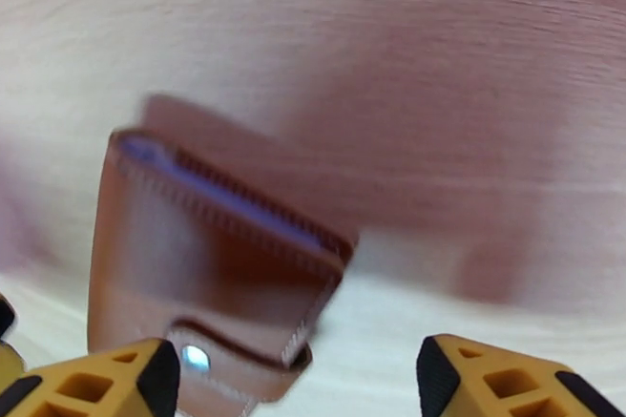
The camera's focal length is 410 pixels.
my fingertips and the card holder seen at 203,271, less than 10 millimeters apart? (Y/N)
N
